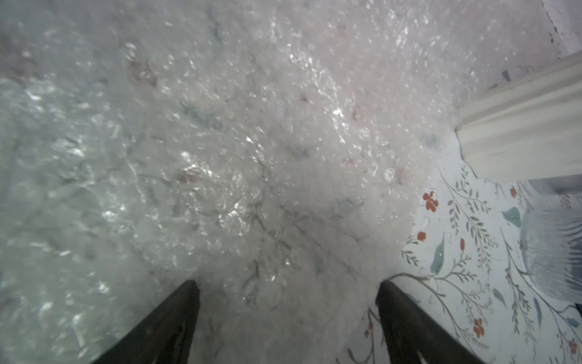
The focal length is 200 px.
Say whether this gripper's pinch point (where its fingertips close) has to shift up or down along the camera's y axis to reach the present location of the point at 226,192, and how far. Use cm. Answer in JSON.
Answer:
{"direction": "up", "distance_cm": 4.4}

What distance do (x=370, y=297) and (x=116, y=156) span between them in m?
0.165

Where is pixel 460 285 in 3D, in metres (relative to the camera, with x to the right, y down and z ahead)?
(0.142, 0.082, 0.168)

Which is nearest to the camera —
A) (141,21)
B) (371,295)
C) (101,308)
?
(101,308)

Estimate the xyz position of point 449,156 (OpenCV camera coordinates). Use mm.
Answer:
(148, -19, 187)

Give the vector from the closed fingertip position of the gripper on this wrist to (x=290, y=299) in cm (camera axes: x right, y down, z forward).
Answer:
(0.0, 1.4, 2.1)

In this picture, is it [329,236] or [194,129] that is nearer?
[194,129]

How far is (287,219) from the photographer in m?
0.122

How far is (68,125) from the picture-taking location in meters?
0.091

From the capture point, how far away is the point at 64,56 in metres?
0.094

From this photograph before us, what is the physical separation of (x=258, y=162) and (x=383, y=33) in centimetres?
15.9

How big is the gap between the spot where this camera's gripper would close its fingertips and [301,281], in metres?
0.026

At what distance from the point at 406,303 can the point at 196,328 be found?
9.5 centimetres

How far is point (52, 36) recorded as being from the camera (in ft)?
0.306

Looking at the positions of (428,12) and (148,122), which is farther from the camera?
(428,12)

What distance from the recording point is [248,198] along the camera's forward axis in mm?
115

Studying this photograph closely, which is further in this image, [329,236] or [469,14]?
[469,14]

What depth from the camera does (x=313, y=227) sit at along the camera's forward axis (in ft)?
0.418

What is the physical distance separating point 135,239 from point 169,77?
7.9cm

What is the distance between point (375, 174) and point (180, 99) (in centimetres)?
13.5

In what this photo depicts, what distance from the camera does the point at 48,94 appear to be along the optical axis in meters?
0.090

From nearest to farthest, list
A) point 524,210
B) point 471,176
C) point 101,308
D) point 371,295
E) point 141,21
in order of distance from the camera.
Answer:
point 101,308 → point 141,21 → point 371,295 → point 471,176 → point 524,210

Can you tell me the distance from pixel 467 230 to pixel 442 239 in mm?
36

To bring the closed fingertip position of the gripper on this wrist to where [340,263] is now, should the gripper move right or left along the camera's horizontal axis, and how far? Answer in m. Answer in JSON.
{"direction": "right", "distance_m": 0.033}

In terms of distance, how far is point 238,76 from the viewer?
0.123 metres

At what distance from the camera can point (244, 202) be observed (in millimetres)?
114

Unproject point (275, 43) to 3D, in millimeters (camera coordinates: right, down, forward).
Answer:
(-9, -85, 136)
